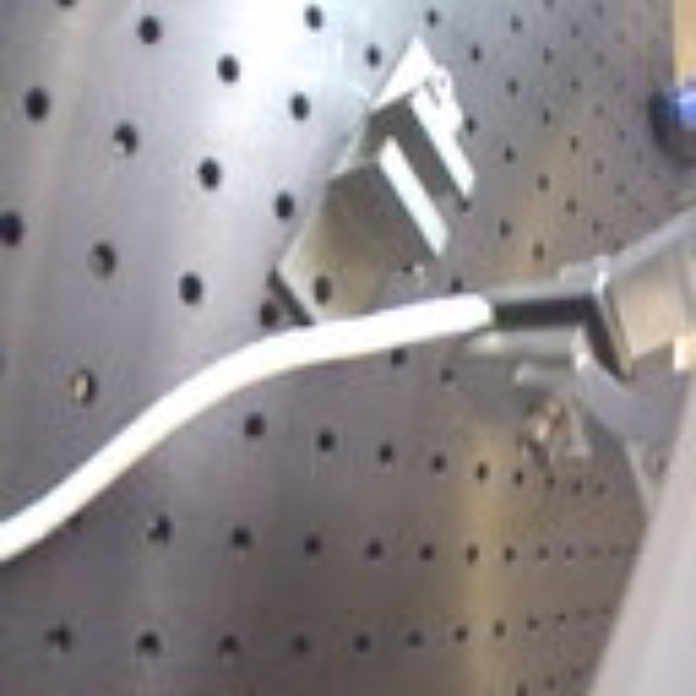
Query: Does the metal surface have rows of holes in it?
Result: Yes, it does.
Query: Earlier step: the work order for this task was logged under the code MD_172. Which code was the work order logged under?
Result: The work order was logged under MD_172.
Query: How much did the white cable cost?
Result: Can't tell from the photo.
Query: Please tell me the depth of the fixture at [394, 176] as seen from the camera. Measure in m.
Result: 0.149 metres
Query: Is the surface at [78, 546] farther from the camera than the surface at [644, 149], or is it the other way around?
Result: the surface at [644, 149]
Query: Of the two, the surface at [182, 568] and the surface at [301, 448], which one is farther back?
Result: the surface at [301, 448]
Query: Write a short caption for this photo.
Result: White cable above a perforated metal table
